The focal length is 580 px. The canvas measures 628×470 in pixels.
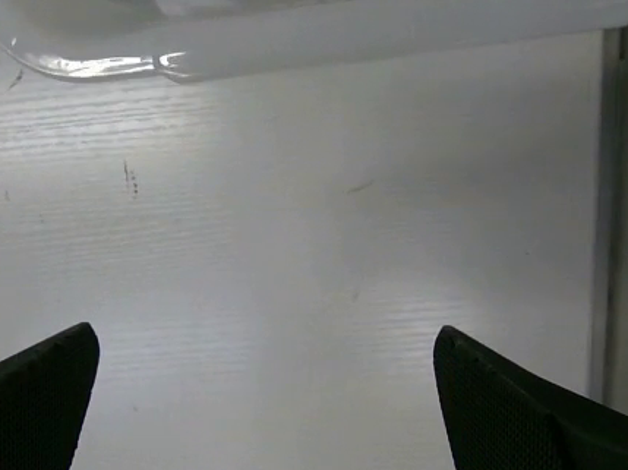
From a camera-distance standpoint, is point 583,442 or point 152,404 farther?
point 152,404

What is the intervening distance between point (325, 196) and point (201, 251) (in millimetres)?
73

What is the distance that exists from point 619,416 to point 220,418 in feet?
0.914

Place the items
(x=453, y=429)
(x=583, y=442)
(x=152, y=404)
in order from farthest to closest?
(x=152, y=404), (x=453, y=429), (x=583, y=442)

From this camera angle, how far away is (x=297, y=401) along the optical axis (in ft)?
1.073

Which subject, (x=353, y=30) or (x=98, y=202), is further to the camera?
(x=98, y=202)

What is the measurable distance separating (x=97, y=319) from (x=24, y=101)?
0.124 meters

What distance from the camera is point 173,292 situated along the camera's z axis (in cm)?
31.3

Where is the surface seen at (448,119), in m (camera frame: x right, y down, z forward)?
(0.064, -0.055, 0.281)

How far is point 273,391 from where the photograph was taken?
32.6 cm

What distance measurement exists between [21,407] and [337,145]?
21.0cm

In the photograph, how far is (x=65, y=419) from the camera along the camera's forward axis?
0.403 ft

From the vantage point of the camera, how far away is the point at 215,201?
297 mm

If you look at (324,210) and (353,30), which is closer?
(353,30)

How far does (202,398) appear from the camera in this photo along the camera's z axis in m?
0.330

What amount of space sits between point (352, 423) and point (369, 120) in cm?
17.1

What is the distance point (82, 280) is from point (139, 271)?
0.113ft

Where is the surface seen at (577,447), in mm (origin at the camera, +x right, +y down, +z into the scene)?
(35, 28, 76)

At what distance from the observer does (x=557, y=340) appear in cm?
30.8

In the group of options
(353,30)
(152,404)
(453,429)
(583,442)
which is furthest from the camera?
(152,404)

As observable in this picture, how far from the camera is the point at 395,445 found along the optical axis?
13.04 inches

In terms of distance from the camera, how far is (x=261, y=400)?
1.077 feet

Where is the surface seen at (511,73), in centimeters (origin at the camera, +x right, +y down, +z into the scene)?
(9.2, -7.5, 27.4)
